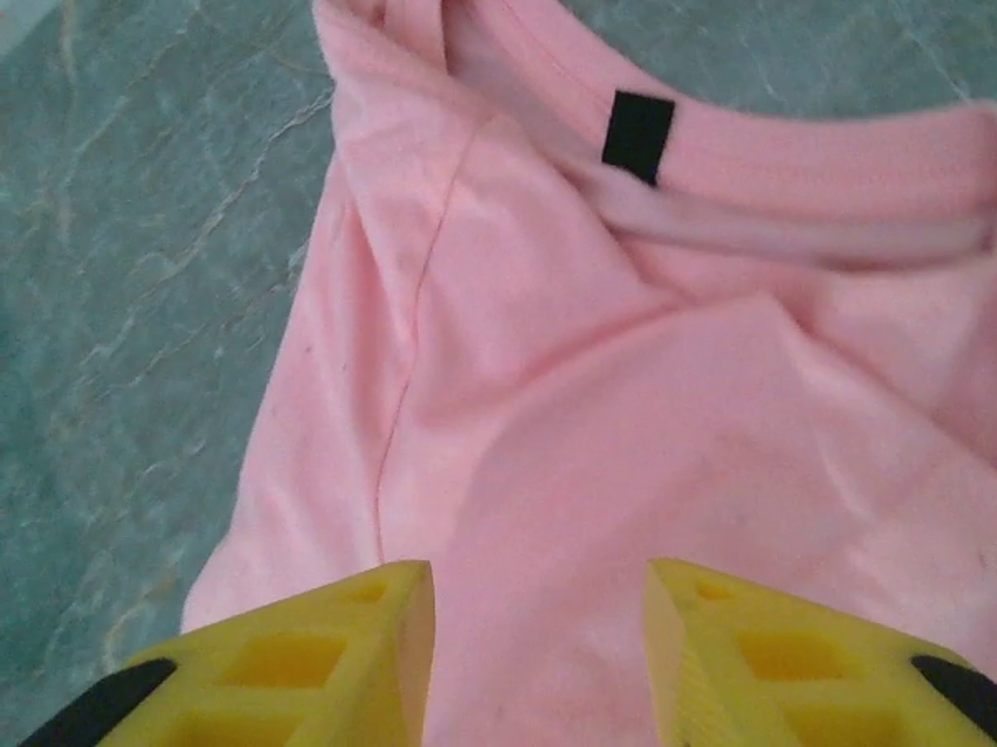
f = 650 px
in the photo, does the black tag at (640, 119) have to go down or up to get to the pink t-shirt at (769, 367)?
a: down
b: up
a: down
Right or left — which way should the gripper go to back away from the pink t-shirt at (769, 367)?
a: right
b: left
b: left
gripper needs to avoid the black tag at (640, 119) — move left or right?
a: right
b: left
b: left
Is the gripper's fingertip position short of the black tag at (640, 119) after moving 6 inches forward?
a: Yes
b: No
b: No
